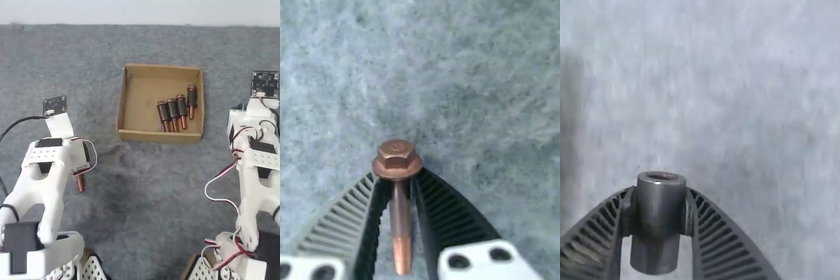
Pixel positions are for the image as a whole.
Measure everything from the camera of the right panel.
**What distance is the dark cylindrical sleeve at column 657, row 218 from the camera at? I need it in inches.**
4.5 inches.

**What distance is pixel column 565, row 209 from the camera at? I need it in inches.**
7.3 inches.

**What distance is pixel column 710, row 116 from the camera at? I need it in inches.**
9.1 inches.

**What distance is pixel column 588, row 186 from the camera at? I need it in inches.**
7.6 inches.

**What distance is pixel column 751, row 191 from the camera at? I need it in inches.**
8.2 inches.

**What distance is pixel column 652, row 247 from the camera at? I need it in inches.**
4.6 inches.

